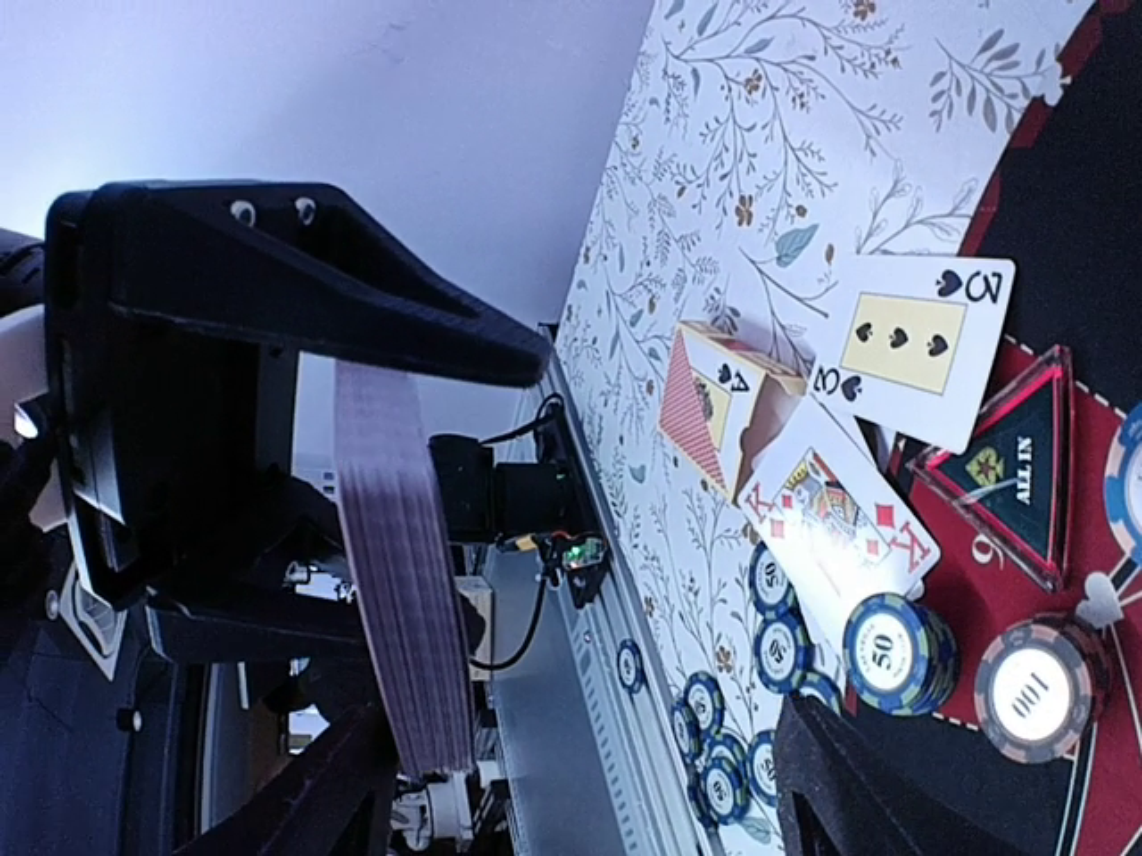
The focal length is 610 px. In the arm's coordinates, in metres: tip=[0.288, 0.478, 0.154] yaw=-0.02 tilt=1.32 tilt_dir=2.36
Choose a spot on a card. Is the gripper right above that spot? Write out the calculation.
Card: at (905, 355)
Where the gripper would land: (582, 735)
Error right in the image ≈ -0.029 m, after correcting for the viewing angle (in raw pixels, the point is right of the landing spot)
Error up in the image ≈ 0.098 m
Image right, in the arm's axes = (cos(yaw), sin(yaw)) = (cos(-0.02), sin(-0.02)) = (1.000, -0.020)
Image up, in the arm's axes = (-sin(yaw), cos(yaw)) = (0.020, 1.000)
Move = error right * image right + error up * image up = -0.029 * (1.000, -0.020) + 0.098 * (0.020, 1.000) = (-0.027, 0.099) m
Goal = tip + move = (0.288, 0.478) + (-0.027, 0.099) = (0.261, 0.577) m
Length of the move = sqrt((-0.027)^2 + 0.099^2) = 0.103 m
Lined up (within 0.02 m)? 0.103 >= 0.02, so no
